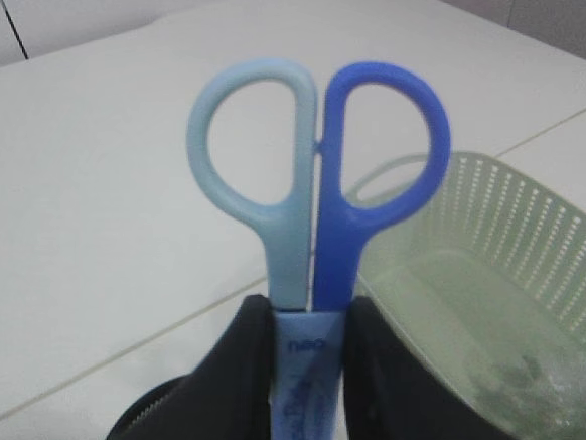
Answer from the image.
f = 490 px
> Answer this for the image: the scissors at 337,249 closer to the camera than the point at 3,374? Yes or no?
Yes.
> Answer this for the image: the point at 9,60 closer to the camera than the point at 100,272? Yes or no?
No.
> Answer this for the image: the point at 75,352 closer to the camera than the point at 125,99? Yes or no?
Yes.
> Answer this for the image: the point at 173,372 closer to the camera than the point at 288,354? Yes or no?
No.
